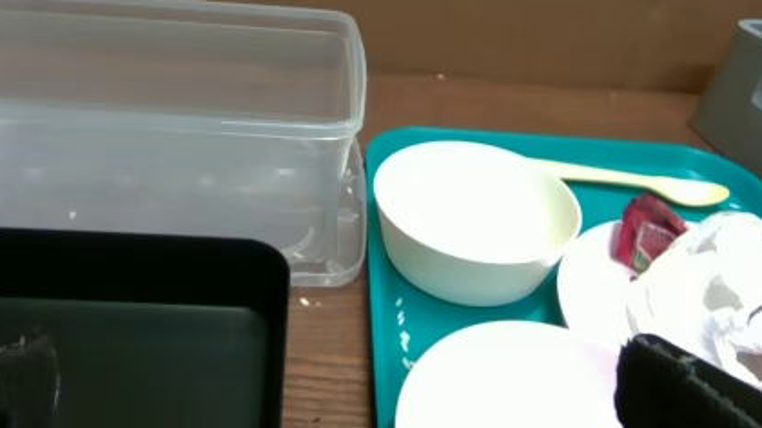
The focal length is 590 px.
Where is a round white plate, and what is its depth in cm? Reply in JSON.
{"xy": [508, 389], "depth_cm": 25.7}
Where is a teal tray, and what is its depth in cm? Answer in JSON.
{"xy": [416, 320], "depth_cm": 32.2}
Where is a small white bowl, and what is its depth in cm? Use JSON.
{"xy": [479, 213], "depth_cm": 39.5}
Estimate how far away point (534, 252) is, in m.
0.37
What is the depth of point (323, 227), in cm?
33.9
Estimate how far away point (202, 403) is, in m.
0.27
